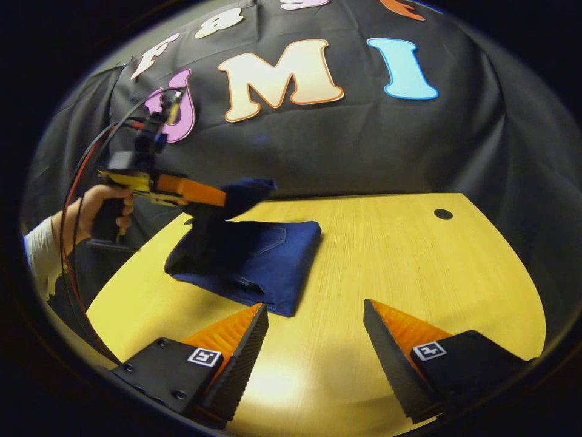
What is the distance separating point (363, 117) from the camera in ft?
1.48

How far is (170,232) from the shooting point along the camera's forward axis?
0.64 m

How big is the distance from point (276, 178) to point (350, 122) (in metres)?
0.30

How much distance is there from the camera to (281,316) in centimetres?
27.1

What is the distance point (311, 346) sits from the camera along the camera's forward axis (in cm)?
21.2

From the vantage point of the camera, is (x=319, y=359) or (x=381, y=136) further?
(x=381, y=136)

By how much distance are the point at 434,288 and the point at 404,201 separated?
1.152ft

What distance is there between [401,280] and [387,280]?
0.087ft

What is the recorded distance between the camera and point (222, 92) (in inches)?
18.76

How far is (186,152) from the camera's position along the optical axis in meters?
0.62

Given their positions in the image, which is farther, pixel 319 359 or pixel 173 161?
pixel 173 161

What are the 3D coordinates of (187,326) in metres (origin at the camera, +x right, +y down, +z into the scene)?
(-0.199, 0.217, 0.267)

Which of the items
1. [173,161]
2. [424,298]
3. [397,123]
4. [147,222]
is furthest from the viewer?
[147,222]

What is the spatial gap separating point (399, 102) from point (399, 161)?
0.21 m

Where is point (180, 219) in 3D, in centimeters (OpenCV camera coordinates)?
(-47.1, 0.1, 73.5)

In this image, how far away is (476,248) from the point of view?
280 mm

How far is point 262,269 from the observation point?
33.7 cm

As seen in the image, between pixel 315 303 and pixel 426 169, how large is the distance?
561 mm

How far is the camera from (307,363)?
0.19 metres

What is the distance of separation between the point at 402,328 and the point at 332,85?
0.60m

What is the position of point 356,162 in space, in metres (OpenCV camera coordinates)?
(0.192, -0.189, 0.532)

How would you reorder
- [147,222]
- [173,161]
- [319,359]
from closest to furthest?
[319,359] < [173,161] < [147,222]

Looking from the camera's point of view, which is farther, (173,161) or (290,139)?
(173,161)
